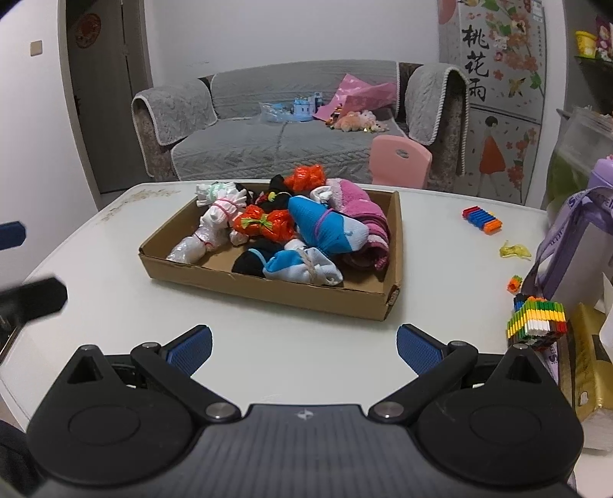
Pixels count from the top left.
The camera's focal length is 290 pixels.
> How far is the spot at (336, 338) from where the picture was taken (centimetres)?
around 27.4 cm
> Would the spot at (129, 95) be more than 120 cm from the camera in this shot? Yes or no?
yes
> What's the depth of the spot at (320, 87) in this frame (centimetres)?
around 139.6 cm
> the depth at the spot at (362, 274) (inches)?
around 13.3 in
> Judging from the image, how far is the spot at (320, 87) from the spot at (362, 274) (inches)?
around 57.3 in
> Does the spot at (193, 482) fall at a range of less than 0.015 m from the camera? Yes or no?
no
